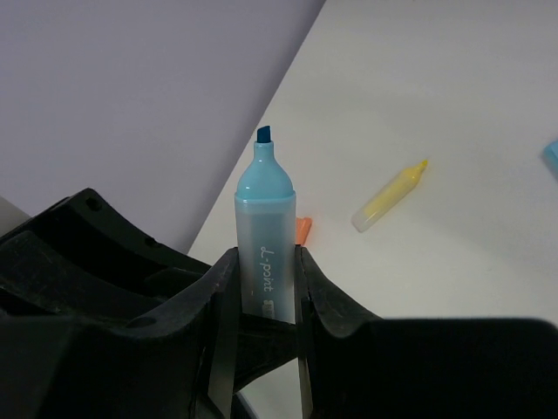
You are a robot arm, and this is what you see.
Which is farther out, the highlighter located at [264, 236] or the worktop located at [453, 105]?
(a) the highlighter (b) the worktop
b
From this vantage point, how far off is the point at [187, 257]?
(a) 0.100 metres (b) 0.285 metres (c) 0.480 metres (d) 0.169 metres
d
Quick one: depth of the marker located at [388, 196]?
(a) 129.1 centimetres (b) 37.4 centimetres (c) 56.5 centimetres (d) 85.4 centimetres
b
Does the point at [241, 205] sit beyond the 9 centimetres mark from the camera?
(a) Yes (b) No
a
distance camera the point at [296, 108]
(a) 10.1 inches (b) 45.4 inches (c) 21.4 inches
c
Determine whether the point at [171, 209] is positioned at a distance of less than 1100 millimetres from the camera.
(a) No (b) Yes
b
